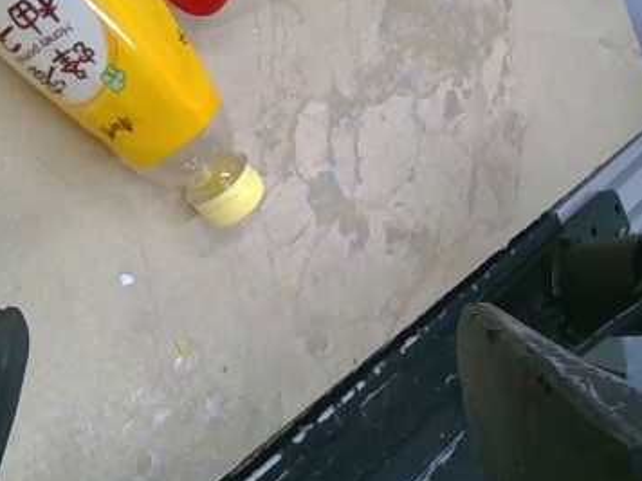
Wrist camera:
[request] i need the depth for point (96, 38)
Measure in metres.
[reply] 0.26
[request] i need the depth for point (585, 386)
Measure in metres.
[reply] 0.10
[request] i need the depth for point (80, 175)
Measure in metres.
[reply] 0.31
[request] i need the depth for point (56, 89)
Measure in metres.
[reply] 0.27
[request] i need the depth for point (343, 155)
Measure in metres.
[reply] 0.42
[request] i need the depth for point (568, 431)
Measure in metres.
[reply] 0.10
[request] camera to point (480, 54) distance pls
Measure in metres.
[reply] 0.51
